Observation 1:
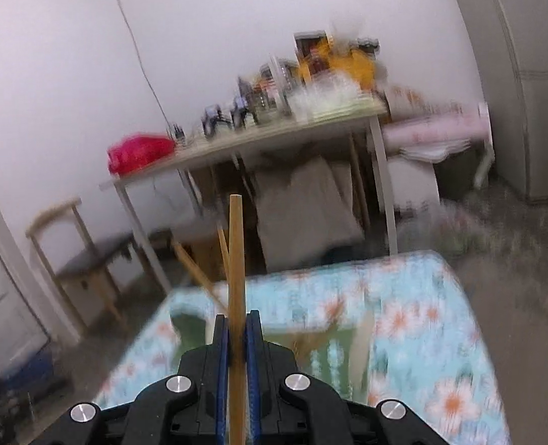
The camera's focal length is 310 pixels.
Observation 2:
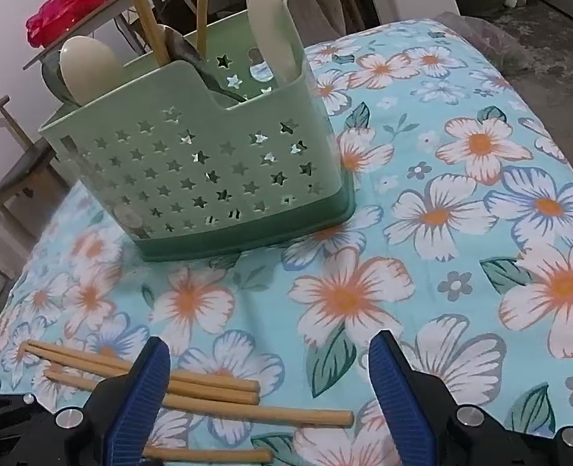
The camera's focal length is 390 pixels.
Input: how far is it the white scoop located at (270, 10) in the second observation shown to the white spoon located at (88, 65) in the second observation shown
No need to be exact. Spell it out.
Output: One hundred eleven millimetres.
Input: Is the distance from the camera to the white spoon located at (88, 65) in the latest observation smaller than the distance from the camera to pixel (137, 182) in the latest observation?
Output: Yep.
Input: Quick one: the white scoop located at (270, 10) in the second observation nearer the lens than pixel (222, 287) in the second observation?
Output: Yep.
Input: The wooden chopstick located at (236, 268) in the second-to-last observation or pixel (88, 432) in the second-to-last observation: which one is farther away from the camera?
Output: The wooden chopstick located at (236, 268) in the second-to-last observation.
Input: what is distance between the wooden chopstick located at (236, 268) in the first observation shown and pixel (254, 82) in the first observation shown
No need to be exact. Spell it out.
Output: One thousand nine hundred seventeen millimetres.
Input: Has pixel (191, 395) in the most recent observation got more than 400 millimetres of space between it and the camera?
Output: Nope.
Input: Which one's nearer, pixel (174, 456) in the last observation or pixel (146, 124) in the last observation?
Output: Pixel (174, 456) in the last observation.
